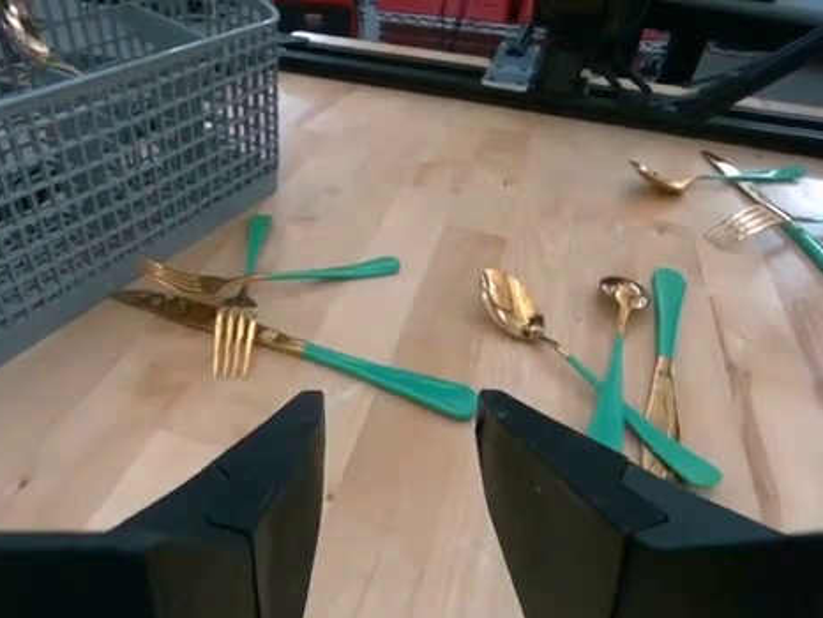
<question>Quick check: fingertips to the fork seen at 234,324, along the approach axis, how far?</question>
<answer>211 millimeters</answer>
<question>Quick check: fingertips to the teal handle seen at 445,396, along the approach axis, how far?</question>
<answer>169 millimeters</answer>
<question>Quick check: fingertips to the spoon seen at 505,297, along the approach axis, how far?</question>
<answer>238 millimeters</answer>
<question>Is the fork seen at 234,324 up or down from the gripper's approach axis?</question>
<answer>down</answer>
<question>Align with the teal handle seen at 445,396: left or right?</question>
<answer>right</answer>
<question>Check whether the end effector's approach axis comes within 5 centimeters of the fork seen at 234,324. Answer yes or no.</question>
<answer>no</answer>
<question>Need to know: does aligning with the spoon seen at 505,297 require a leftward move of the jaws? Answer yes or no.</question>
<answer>no</answer>
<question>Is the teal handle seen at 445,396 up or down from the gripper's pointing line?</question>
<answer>down</answer>
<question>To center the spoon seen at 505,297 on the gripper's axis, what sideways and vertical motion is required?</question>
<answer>right 86 millimeters / down 48 millimeters</answer>
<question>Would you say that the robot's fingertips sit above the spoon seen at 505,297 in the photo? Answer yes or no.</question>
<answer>no</answer>
